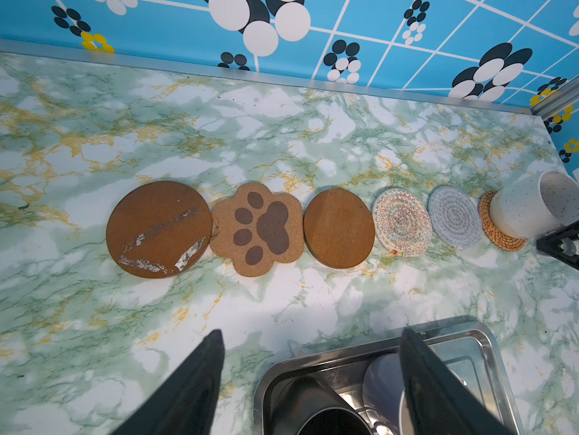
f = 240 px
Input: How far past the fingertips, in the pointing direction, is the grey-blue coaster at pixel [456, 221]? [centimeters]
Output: 29.8 centimeters.
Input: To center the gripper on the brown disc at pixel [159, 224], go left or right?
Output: Left.
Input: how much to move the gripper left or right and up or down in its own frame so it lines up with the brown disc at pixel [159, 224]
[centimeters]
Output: Left 17.8 centimeters, down 6.4 centimeters.
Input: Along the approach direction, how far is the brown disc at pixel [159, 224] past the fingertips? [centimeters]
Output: 18.9 centimeters.
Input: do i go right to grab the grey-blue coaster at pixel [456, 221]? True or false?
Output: True.
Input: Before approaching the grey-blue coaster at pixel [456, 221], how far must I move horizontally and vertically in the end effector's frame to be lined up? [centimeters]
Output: Right 25.6 centimeters, down 12.5 centimeters.
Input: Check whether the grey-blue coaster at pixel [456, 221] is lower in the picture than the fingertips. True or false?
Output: False.
